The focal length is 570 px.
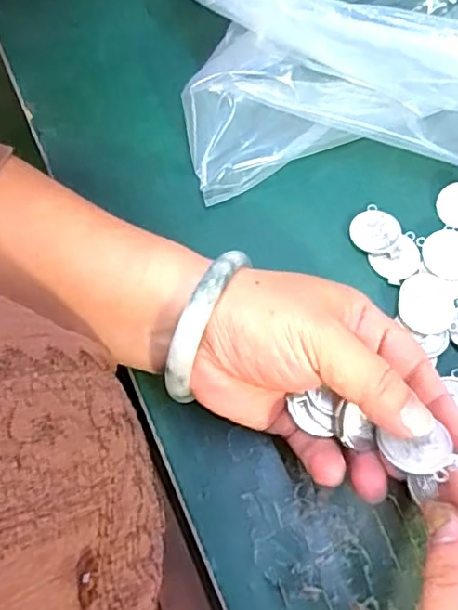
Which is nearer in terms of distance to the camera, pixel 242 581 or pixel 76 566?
pixel 76 566

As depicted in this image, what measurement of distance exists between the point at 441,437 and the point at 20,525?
154mm

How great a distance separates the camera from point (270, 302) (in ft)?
0.75

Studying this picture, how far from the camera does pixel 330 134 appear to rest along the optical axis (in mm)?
336

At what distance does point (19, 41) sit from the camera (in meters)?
0.38

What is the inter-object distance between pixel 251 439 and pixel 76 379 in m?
0.11

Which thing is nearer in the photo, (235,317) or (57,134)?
(235,317)

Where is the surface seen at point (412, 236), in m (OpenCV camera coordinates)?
(0.109, -0.041, 0.323)

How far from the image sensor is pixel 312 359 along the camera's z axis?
0.22m

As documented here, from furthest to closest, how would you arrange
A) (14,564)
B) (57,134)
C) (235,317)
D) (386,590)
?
1. (57,134)
2. (386,590)
3. (235,317)
4. (14,564)

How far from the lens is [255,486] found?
0.942 feet

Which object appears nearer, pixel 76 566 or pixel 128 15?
pixel 76 566

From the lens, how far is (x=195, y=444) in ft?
0.97

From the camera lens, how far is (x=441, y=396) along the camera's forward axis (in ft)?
0.80

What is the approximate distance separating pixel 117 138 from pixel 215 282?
6.55 inches

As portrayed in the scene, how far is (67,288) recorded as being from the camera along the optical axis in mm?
251

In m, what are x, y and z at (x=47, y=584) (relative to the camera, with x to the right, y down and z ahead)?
(-0.047, 0.073, 0.174)

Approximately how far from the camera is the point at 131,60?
0.37 meters

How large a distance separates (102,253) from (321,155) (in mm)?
158

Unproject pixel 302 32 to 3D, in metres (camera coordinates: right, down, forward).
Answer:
(0.041, -0.153, 0.297)

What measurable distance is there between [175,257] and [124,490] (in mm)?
91

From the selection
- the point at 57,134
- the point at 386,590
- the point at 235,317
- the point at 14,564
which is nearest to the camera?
the point at 14,564

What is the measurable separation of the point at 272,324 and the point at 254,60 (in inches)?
6.88
